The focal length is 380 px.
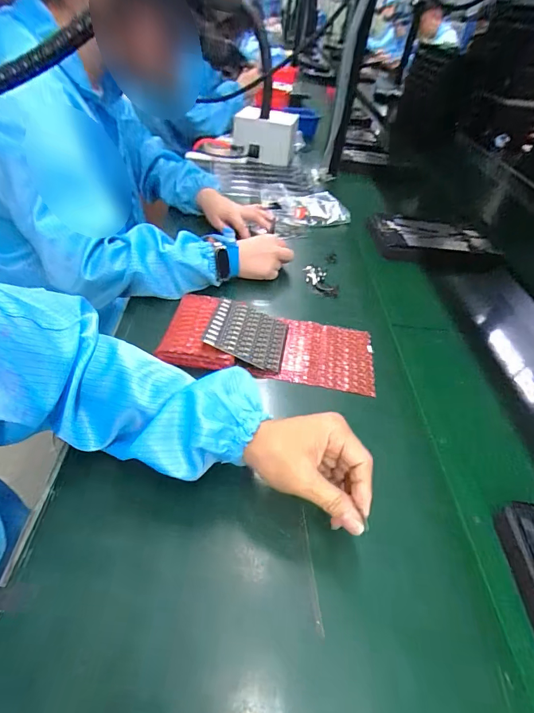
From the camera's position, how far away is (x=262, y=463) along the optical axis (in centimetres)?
29.2

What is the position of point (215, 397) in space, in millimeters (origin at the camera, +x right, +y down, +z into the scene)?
(-42, 34, 303)

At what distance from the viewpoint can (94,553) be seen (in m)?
0.313

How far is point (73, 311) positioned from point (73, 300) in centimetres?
1.5

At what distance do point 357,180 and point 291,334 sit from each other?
840mm

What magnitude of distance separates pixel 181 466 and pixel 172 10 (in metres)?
0.720

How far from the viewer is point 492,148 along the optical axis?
63.29 inches

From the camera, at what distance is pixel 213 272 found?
571 millimetres

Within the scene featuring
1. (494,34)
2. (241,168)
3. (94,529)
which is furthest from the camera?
(494,34)

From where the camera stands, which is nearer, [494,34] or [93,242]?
[93,242]

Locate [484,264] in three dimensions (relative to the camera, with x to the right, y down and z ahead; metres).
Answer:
(0.421, -0.178, 0.748)

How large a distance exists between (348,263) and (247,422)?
43.7cm

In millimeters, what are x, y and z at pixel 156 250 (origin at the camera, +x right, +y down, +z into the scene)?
(-161, -154, 549)

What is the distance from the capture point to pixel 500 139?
1.570 m

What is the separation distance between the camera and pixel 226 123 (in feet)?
4.110

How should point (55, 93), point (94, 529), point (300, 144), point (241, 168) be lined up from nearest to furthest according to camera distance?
point (94, 529) → point (55, 93) → point (241, 168) → point (300, 144)

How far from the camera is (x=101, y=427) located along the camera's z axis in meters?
0.334

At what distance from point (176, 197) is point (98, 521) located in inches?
25.64

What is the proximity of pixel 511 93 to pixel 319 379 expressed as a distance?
188.3 cm

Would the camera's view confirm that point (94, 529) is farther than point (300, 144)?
No

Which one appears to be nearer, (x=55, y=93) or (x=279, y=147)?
(x=55, y=93)

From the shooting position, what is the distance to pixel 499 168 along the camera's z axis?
1.650 meters

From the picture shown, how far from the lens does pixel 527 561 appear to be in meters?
0.311
